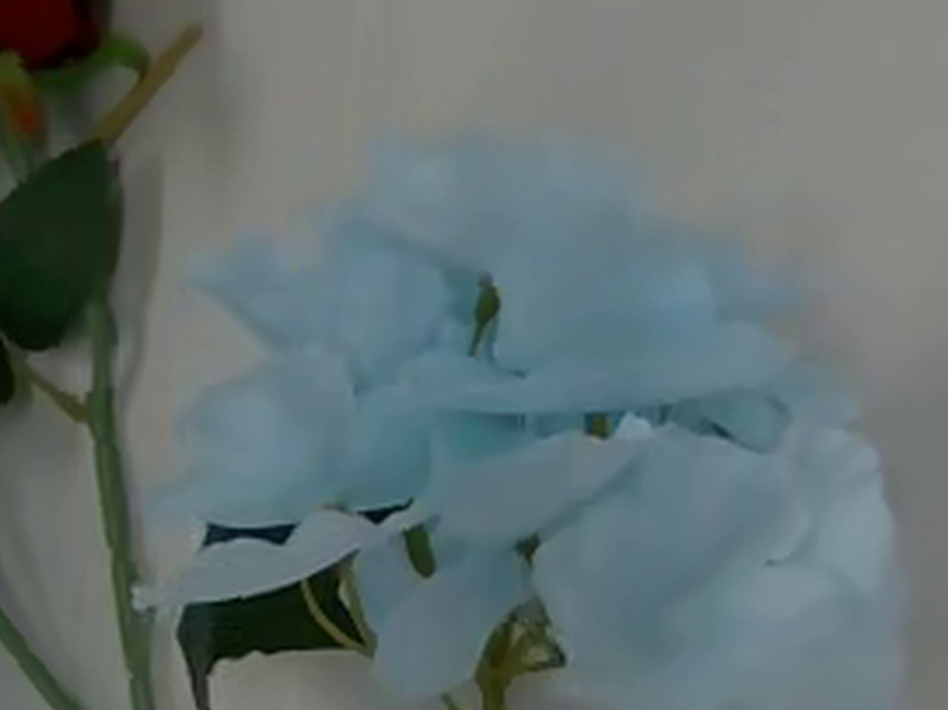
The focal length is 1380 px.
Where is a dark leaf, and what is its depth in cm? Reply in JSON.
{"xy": [33, 267], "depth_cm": 34.0}
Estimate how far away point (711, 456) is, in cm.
20.4
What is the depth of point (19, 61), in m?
0.309
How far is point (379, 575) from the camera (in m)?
0.203
